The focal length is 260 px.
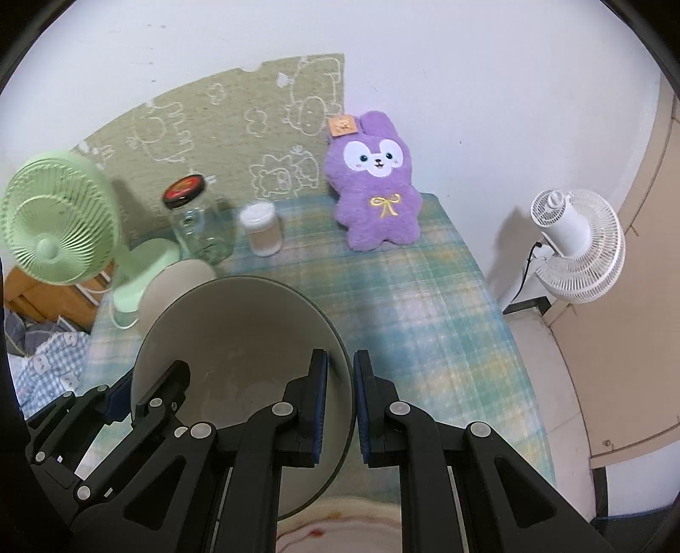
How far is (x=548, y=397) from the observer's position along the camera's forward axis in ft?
2.770

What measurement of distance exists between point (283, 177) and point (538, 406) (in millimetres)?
541

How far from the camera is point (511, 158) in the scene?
0.433 m

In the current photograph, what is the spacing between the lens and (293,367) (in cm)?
15.5

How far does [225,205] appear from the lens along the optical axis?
0.461 meters

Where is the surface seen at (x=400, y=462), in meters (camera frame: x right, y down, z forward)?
(0.019, 0.052, 0.066)

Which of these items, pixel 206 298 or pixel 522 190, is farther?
pixel 522 190

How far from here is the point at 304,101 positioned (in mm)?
330

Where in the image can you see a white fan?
(573, 246)

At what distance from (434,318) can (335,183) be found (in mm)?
242

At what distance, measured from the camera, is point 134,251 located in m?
0.417

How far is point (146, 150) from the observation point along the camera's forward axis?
1.061 ft

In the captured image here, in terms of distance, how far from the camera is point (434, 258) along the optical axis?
15.19 inches

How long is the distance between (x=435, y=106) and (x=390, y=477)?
1.777 feet

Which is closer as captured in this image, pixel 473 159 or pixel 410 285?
pixel 410 285

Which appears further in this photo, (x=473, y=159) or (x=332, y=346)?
(x=473, y=159)

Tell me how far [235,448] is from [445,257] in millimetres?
391

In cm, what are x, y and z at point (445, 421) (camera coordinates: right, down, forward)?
(11.8, 14.4, 24.7)
